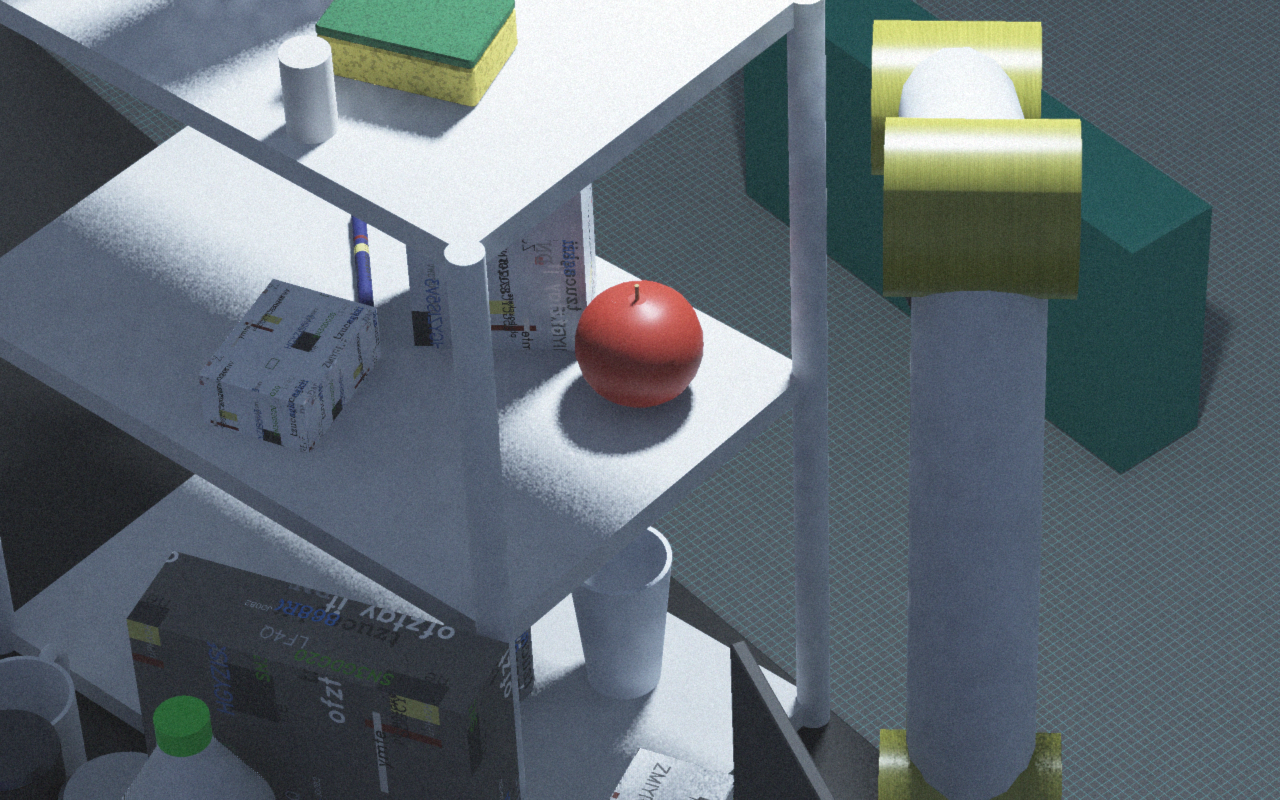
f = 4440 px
Which sits closer to the camera, the cup @ (x=626, y=618) or point (x=771, y=576), in this frame? Format: JSON -> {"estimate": "cup @ (x=626, y=618)"}
distance camera point (x=250, y=39)
In m, please. Format: JSON -> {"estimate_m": 2.38}
So is the box @ (x=290, y=365) further from the camera than 1.1 meters, would you say? Format: JSON -> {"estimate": true}
What distance separates the cylinder @ (x=308, y=89) from the camera, in m? Format: JSON -> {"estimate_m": 2.29}
i need the depth for the sponge @ (x=422, y=44)
In m, please. Format: JSON -> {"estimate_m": 2.32}
What's the camera's distance to point (x=1066, y=320), in m? Format: JSON -> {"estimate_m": 4.15}
